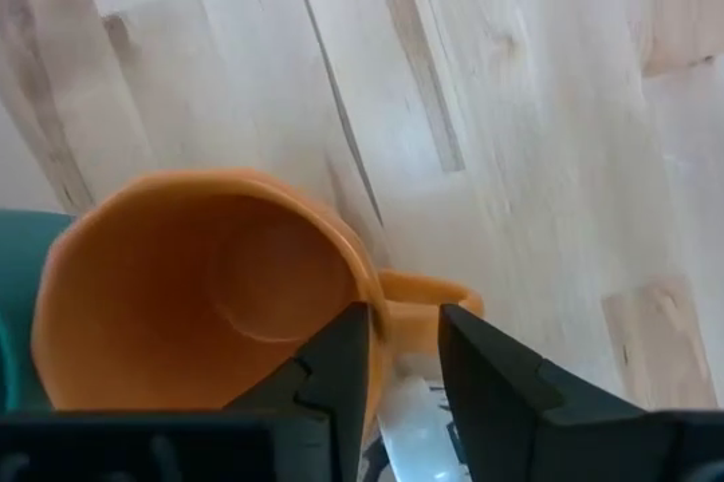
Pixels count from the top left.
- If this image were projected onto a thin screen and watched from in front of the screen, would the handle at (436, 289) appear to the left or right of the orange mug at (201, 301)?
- right
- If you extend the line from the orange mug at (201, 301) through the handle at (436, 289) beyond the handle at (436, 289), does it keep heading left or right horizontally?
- right
